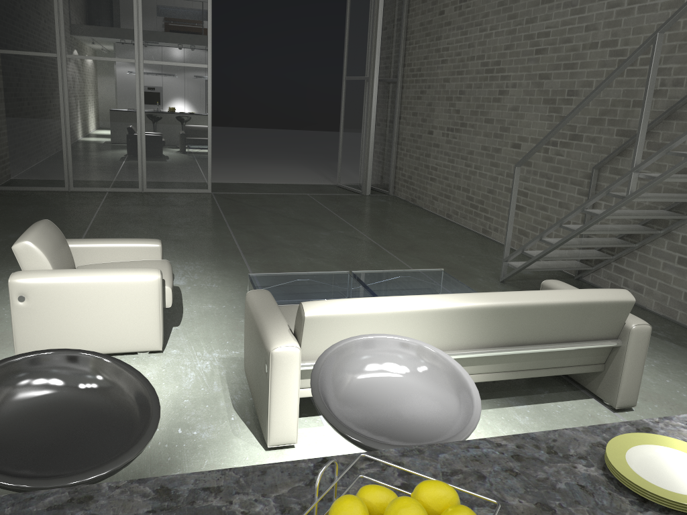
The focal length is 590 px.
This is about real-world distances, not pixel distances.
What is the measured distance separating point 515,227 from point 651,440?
6185 mm

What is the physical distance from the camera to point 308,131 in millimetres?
30663

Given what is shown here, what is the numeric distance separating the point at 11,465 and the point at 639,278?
5194mm

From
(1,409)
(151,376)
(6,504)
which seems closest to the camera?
(6,504)

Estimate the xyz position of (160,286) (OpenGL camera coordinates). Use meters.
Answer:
(-1.11, -0.18, -3.60)

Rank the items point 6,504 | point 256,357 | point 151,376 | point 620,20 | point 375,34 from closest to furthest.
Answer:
point 6,504 < point 256,357 < point 151,376 < point 620,20 < point 375,34

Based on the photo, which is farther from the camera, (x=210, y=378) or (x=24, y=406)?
(x=210, y=378)

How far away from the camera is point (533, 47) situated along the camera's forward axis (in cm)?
669

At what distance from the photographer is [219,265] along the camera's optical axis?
5.75 metres

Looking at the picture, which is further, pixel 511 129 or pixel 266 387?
pixel 511 129

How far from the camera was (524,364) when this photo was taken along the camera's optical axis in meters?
3.19

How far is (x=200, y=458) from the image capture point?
8.82 ft

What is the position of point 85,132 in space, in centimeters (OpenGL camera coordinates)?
(-395, 192, -912)

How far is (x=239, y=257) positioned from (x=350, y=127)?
218 inches

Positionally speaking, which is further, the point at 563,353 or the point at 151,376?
the point at 151,376

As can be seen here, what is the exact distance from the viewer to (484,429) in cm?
307

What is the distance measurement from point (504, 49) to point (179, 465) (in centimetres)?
636

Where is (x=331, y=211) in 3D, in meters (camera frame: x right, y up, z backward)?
(-0.18, 0.69, -8.87)

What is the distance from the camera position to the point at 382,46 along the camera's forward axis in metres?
10.7

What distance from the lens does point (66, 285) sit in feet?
11.3

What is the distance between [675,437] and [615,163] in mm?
4843

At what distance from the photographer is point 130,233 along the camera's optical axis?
682 cm

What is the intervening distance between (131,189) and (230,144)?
10697 millimetres
